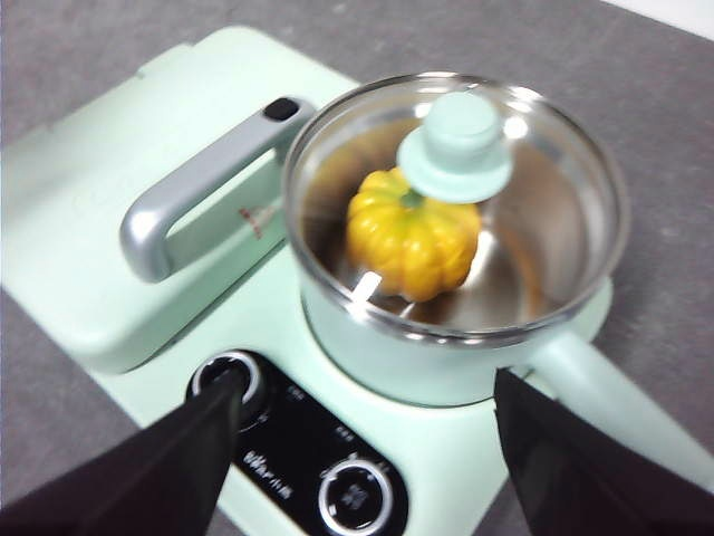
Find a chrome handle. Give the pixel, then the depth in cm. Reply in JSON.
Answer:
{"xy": [195, 184], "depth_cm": 26.2}

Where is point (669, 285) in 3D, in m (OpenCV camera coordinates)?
(0.225, 0.014, 0.374)

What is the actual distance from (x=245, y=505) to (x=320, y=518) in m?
0.037

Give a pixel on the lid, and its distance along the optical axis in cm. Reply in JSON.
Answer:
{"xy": [457, 213], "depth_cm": 27.5}

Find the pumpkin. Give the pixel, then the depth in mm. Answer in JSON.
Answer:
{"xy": [412, 247], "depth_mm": 268}

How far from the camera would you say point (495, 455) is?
25.6cm

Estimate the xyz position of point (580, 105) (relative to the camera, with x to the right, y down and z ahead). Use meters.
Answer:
(0.204, -0.153, 0.481)

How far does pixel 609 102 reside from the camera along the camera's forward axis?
48.4 centimetres

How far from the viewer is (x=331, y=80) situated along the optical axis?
36.8cm

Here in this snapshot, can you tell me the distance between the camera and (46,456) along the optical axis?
307 mm

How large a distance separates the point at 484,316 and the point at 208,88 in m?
0.250

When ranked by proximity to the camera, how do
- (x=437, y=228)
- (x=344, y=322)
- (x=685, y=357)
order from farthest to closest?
(x=685, y=357)
(x=437, y=228)
(x=344, y=322)

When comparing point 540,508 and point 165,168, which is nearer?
point 540,508

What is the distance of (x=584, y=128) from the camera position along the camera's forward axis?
250mm

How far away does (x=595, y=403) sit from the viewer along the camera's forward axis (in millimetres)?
208

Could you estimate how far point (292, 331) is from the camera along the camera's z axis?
29.3 centimetres

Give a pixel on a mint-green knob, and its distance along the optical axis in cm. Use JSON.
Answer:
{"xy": [456, 146], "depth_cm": 19.8}

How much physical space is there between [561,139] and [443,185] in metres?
0.083

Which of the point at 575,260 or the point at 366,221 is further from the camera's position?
the point at 366,221

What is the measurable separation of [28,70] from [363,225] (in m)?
0.447

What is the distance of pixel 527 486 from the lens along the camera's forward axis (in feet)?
0.330
